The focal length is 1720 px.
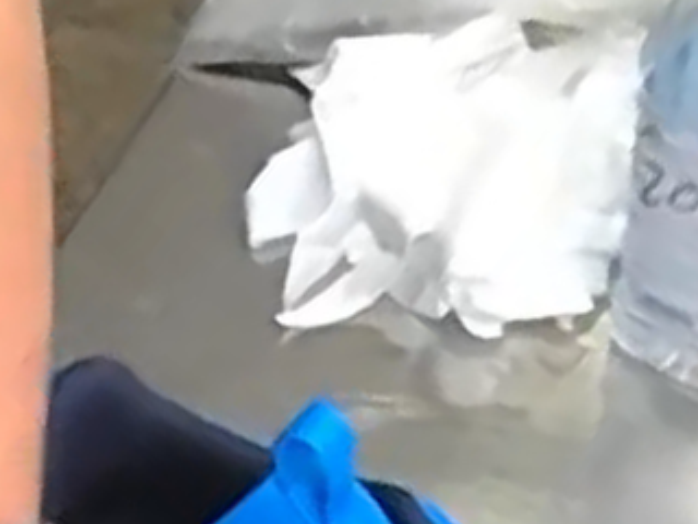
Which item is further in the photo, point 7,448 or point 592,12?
point 592,12

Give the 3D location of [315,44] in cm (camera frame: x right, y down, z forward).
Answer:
(-1.2, -7.8, 61.8)

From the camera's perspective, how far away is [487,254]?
53.8cm

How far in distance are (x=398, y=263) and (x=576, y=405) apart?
0.073 m

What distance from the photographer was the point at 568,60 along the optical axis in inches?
23.63

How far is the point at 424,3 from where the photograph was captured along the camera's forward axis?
602 millimetres

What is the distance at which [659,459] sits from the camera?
0.511m

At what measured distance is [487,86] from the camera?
0.592m

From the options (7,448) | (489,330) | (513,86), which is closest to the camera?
(7,448)

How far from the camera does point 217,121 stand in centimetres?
62.1

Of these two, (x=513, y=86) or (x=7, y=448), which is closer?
(x=7, y=448)

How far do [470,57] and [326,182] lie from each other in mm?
77

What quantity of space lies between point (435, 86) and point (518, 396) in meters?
0.121

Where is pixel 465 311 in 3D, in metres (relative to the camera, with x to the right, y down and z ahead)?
(0.036, 0.015, 0.528)

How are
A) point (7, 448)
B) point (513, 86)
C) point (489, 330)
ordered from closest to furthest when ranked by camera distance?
point (7, 448)
point (489, 330)
point (513, 86)

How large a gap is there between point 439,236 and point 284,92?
10.8cm

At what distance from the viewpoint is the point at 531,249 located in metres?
0.539

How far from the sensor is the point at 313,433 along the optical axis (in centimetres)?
33.2

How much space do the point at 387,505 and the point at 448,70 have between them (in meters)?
0.262

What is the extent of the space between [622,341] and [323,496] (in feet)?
0.701

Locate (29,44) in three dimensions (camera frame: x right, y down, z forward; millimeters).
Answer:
(-59, -40, 319)

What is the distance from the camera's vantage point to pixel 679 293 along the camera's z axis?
49.5 cm
